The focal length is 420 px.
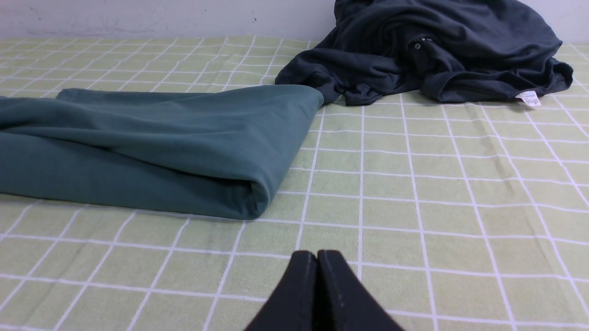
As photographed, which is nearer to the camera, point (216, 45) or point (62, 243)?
point (62, 243)

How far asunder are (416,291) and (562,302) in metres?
0.095

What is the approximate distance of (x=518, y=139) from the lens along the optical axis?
45.0 cm

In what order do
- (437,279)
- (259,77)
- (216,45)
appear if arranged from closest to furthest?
(437,279), (259,77), (216,45)

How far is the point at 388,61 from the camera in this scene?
21.17 inches

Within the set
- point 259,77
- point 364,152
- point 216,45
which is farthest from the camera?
point 216,45

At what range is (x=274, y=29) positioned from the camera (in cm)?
74.8

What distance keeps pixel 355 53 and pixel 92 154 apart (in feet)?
1.134

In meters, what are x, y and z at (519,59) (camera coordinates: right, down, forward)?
(0.268, -0.141, 0.521)

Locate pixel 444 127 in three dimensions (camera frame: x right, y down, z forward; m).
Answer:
(0.161, -0.053, 0.478)

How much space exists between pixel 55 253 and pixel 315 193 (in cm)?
21.7

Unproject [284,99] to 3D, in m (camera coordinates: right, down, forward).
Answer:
(-0.021, -0.082, 0.462)

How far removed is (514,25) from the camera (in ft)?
1.886

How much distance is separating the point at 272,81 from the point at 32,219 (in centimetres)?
34.0

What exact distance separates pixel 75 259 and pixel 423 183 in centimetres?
30.1

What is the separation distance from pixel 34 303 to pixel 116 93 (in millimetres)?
332

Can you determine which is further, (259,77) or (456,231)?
(259,77)

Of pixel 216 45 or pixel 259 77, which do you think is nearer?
pixel 259 77

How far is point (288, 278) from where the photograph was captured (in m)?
0.096

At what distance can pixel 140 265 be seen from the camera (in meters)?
0.314

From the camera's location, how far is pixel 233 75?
0.612 m

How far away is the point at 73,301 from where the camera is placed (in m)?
0.290

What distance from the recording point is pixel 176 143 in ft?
1.149
